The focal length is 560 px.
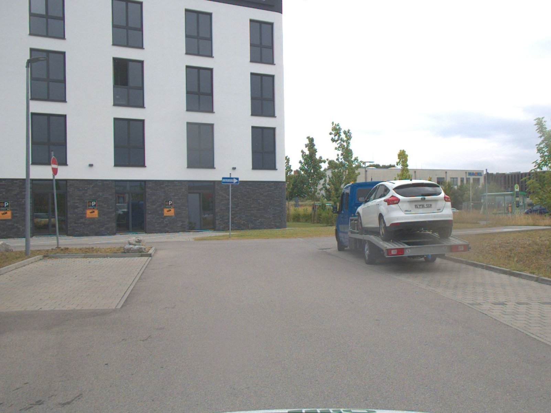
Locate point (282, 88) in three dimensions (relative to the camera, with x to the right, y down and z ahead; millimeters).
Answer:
(428, -7177, 35561)

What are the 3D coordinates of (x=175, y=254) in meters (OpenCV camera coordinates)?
(-3.31, 1.52, 18.72)

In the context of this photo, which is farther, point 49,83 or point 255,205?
point 255,205

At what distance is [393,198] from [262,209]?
849 inches

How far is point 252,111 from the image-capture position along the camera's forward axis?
35.1 m

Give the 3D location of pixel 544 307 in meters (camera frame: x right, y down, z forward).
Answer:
(4.16, 1.49, 8.41)

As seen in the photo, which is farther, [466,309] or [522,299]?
[522,299]

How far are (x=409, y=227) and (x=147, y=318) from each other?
24.1 feet

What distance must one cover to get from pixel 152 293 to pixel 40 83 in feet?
75.5

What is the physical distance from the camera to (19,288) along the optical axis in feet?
36.1

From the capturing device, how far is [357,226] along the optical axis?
17257 mm

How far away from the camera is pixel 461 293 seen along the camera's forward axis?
10020 mm

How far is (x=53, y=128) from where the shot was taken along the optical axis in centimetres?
2993

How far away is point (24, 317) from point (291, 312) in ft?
12.4

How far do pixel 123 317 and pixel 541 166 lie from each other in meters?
14.7

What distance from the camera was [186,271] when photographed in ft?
44.8

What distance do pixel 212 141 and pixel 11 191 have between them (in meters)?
11.1

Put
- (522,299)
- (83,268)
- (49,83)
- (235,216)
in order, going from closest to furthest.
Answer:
(522,299) < (83,268) < (49,83) < (235,216)

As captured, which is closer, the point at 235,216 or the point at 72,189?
the point at 72,189

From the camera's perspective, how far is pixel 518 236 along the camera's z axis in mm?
21269

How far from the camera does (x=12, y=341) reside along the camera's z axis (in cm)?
659

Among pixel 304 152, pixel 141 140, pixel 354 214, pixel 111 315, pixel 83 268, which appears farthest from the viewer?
pixel 304 152

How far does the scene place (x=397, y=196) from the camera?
44.2 ft
